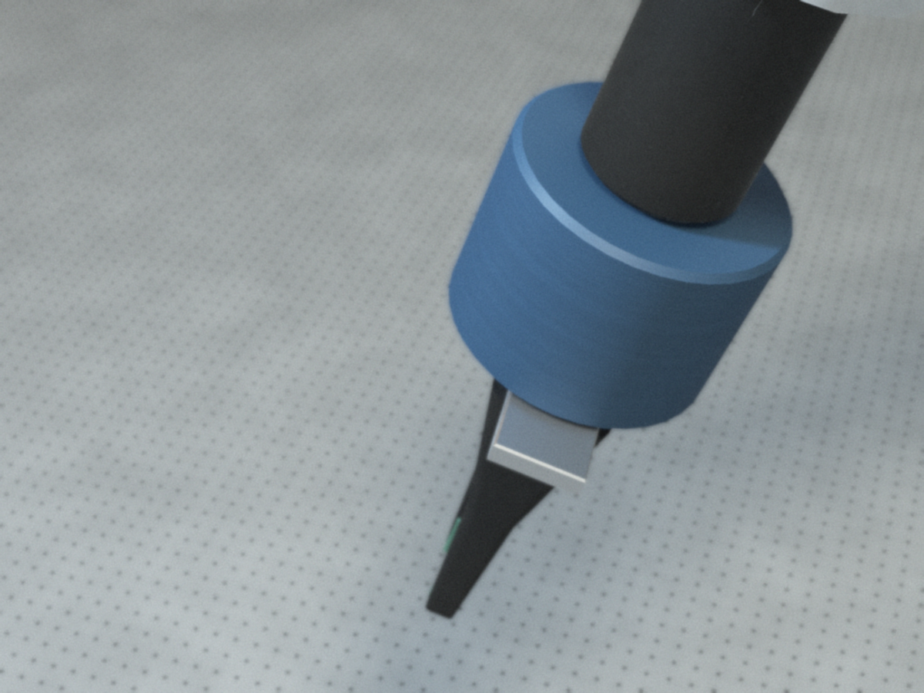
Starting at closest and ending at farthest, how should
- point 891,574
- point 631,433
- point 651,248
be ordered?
point 651,248
point 891,574
point 631,433

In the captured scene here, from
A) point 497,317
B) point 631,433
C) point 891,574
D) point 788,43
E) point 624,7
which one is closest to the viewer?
point 788,43

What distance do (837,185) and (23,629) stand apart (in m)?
0.778

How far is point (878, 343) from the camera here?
1.169 meters

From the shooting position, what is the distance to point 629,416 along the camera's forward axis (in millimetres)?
378

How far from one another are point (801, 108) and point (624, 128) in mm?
1159

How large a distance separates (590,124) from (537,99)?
0.87 inches

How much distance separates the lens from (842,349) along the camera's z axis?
116.3cm

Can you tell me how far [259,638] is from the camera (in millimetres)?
940

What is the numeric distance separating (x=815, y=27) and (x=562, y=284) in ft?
0.260

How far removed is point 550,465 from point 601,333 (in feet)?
0.113

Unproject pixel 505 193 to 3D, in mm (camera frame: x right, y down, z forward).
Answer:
(10, -36, 363)

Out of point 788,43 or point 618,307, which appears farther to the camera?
point 618,307

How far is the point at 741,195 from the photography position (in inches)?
14.07

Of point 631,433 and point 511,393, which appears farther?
point 631,433

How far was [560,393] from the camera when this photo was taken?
0.373 metres

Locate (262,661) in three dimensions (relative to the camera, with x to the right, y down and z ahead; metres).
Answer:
(-0.119, 0.187, 0.926)

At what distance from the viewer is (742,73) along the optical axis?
325mm

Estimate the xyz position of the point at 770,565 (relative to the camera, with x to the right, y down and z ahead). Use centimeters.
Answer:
(19.5, 13.9, 98.7)

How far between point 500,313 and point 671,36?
0.262ft

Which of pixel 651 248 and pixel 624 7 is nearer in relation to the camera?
pixel 651 248

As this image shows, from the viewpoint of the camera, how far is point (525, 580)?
3.208ft

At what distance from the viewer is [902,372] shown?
114.2 centimetres
